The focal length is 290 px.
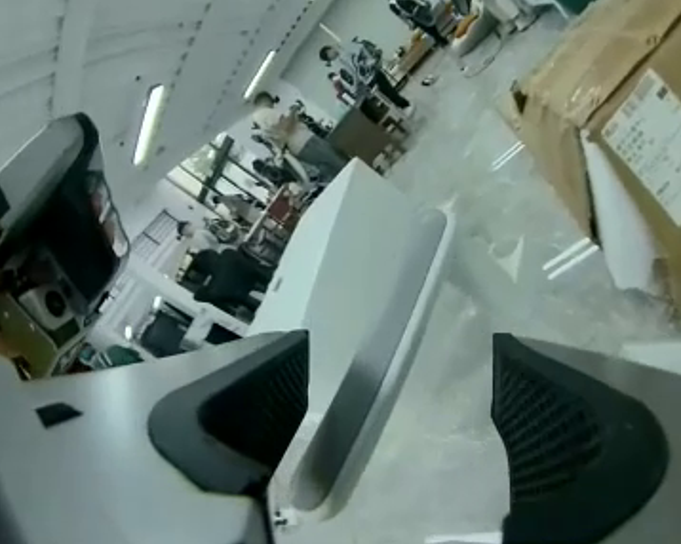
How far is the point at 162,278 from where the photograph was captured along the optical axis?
383.6 cm

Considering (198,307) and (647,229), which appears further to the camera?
(198,307)

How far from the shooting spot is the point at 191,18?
2302 millimetres

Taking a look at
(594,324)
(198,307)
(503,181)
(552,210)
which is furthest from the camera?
(198,307)

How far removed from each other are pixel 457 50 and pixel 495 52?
3.000 feet

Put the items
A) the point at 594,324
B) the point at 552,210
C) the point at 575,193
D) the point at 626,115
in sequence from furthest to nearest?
the point at 552,210, the point at 594,324, the point at 575,193, the point at 626,115

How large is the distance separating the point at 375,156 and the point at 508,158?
175.5 centimetres

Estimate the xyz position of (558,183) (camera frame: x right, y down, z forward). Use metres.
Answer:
(0.407, -0.149, 0.423)

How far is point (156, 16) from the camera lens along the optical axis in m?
1.89

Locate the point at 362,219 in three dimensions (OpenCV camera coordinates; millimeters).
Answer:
(106, -260, 1434)

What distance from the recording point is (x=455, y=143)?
188.5cm

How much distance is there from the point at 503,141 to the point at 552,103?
135.0 cm

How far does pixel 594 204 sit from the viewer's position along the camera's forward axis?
1.013 ft

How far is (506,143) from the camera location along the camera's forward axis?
52.07 inches

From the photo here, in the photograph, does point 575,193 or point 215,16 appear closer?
point 575,193

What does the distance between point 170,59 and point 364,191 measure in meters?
3.14

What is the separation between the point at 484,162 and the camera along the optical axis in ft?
4.75

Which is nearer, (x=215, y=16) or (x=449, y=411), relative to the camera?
(x=449, y=411)

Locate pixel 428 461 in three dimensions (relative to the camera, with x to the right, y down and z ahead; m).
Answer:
(0.292, 0.717, 0.994)

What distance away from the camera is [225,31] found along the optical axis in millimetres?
3032

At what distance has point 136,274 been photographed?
3662mm

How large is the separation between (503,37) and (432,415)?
3367 mm

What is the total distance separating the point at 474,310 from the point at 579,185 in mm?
846
